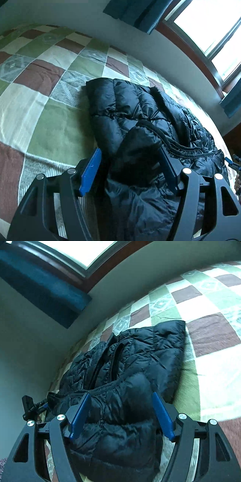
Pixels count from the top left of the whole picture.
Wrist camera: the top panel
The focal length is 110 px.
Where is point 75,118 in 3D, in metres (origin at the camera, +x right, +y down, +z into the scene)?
(-0.075, -0.003, 0.181)

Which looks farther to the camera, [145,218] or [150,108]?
[150,108]

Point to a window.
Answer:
(222,31)

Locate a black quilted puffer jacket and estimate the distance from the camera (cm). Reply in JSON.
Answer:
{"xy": [130, 115], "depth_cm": 20.5}

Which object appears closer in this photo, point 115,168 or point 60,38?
point 115,168

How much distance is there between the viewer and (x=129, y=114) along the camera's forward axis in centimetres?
20.5

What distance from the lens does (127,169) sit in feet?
0.394

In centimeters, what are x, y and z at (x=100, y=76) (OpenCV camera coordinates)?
(-5.5, -11.8, 29.4)

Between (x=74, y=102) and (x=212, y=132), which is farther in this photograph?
(x=212, y=132)

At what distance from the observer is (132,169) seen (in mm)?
121

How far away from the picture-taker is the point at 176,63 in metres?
0.645

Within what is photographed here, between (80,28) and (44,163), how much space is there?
62.4cm

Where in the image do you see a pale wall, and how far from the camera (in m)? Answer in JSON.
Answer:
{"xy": [184, 64], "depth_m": 0.645}

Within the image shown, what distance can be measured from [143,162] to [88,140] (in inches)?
3.64

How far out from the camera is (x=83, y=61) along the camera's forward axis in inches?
11.66

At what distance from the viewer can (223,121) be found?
1.314 m

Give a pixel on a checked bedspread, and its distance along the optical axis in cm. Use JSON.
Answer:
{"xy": [37, 115], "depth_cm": 14.4}

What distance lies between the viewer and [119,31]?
1.551 ft

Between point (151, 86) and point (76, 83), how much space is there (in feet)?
1.059

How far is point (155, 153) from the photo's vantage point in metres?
0.120

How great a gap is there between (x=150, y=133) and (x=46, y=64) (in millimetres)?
277
